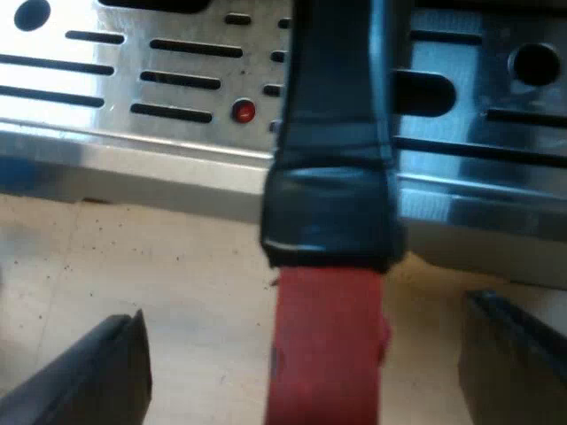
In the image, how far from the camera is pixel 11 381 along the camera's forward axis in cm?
26.5

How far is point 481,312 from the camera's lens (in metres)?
0.10

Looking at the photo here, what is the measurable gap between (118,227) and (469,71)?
0.600 ft

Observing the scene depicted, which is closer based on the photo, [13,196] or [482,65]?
[482,65]

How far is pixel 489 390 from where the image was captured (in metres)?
0.10

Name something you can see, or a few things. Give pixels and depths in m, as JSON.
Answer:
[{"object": "handle", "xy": [335, 133], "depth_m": 0.105}, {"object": "small red button", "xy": [243, 112], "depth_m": 0.226}, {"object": "drip tray", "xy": [159, 80], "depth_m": 0.235}]

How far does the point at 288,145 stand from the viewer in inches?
4.17

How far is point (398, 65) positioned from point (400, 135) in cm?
3.1

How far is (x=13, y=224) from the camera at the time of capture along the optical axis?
0.29 metres

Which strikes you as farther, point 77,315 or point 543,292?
point 77,315

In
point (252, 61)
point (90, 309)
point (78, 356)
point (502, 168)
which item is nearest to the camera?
point (78, 356)

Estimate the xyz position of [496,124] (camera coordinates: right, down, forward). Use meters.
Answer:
(0.078, -0.037, 0.208)

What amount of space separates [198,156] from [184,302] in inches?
3.11

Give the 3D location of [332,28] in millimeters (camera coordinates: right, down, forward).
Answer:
(9, -40, 112)

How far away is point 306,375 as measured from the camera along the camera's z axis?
95 millimetres

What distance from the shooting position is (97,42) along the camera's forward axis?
0.804 feet

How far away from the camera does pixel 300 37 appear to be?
0.369 ft

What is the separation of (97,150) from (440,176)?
0.14 metres
